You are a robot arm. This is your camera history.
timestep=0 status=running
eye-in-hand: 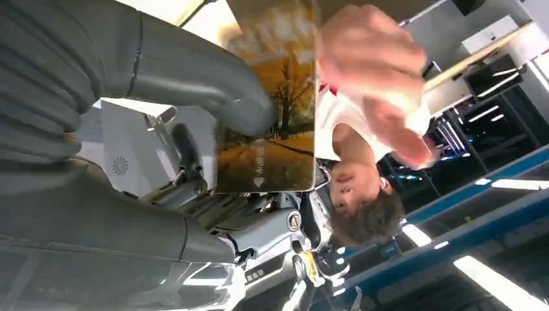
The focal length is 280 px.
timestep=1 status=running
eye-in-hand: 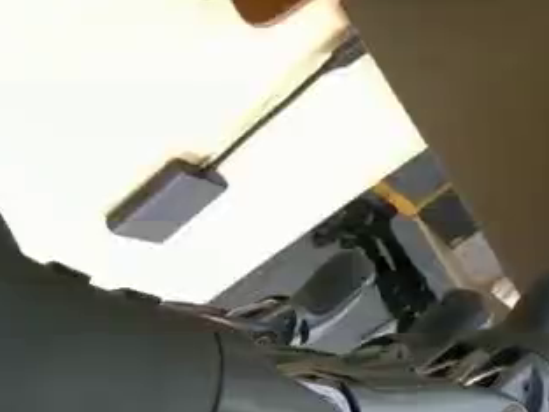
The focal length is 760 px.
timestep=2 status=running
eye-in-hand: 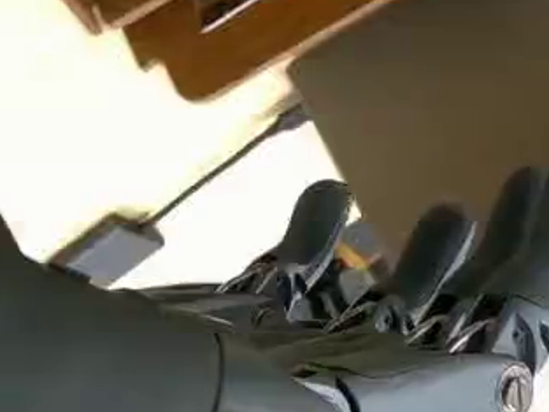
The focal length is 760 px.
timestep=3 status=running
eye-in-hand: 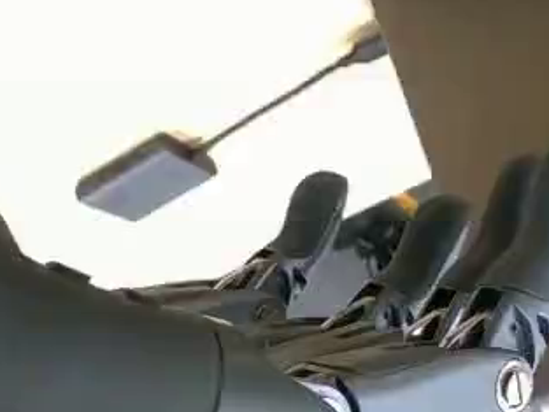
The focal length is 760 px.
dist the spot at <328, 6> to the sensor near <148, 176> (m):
0.16
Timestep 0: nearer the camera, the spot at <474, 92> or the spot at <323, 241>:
spot at <323, 241>
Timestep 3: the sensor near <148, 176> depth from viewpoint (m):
0.49
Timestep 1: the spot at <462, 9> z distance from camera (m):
0.38
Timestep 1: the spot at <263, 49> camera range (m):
0.48
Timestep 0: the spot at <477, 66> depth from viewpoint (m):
2.31
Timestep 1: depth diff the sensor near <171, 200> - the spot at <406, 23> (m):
0.15
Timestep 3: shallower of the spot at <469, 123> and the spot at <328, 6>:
spot at <469, 123>
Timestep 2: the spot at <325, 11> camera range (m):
0.26
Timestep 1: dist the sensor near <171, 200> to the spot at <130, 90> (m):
0.10
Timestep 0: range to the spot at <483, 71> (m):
2.31
